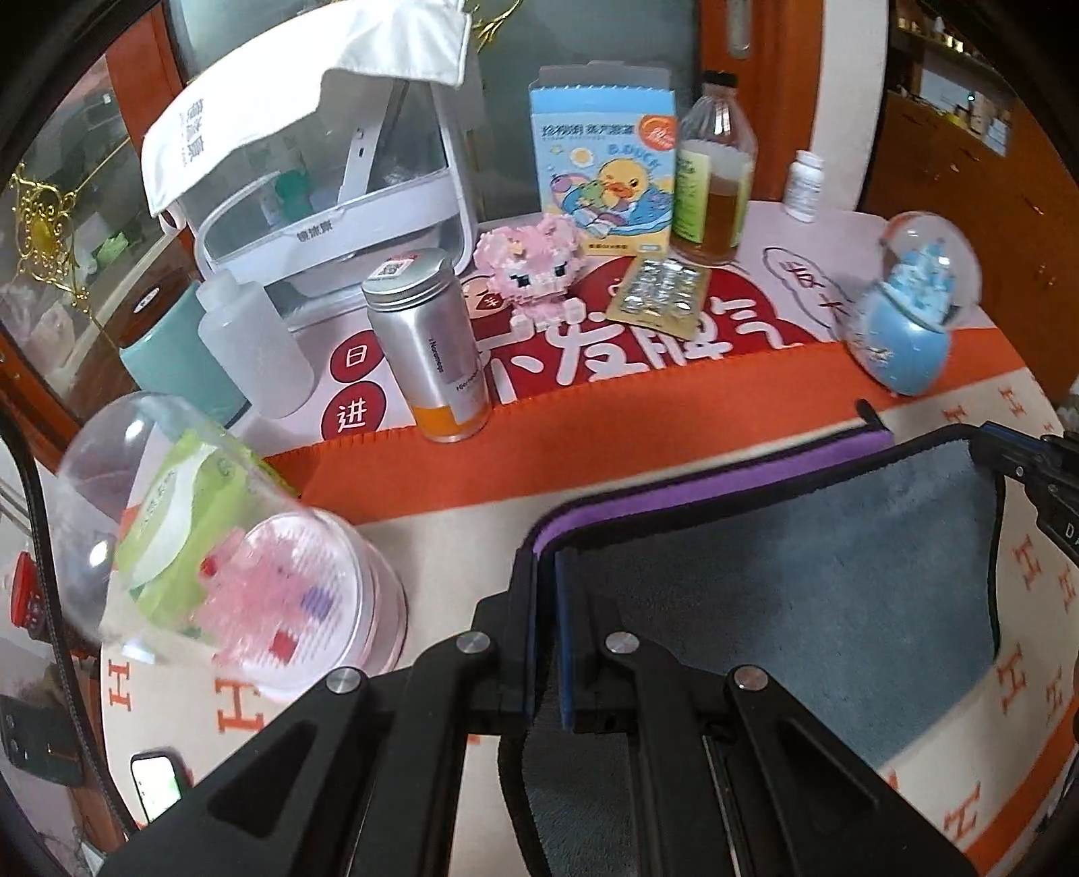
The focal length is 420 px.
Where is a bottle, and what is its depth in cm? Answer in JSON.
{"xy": [714, 175], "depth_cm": 27.2}
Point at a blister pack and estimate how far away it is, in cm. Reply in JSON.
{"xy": [660, 297], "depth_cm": 31.8}
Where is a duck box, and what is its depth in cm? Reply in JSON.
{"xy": [603, 154], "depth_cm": 27.9}
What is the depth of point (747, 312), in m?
0.314
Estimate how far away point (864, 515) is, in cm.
18.3
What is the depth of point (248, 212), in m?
0.250
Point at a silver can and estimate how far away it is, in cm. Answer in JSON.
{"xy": [431, 343], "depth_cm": 20.3}
